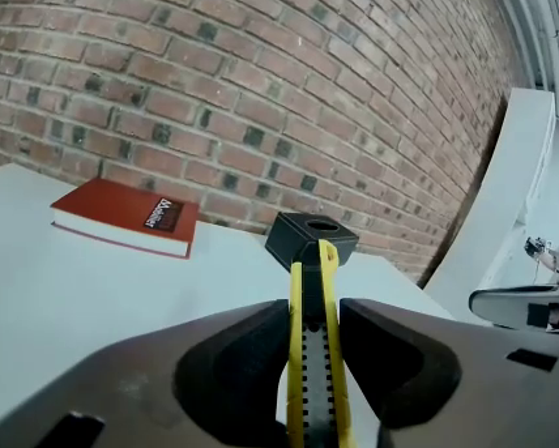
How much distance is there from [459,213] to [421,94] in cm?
75.9

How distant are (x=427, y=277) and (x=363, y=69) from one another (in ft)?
3.965

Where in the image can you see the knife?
(315,367)

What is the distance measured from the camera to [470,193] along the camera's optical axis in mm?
799

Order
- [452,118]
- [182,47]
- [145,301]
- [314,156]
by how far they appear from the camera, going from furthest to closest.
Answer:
[452,118]
[314,156]
[182,47]
[145,301]

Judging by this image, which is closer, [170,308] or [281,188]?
[170,308]

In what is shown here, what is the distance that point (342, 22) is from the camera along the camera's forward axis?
321mm

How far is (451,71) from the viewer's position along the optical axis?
43.6 centimetres

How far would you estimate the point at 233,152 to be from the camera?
16.50 inches

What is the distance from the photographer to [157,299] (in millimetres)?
234

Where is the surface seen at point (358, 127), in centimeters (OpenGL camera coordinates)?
(21.1, 26.3, -46.6)

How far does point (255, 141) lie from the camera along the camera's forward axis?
422 mm

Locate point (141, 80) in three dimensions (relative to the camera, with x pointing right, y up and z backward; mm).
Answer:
(-284, 273, -298)

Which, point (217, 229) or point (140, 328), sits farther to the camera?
point (217, 229)

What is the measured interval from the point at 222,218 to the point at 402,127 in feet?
1.969

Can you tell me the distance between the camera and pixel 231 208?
0.479 m

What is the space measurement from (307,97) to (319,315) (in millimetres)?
457

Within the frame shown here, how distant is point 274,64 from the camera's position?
1.146 feet
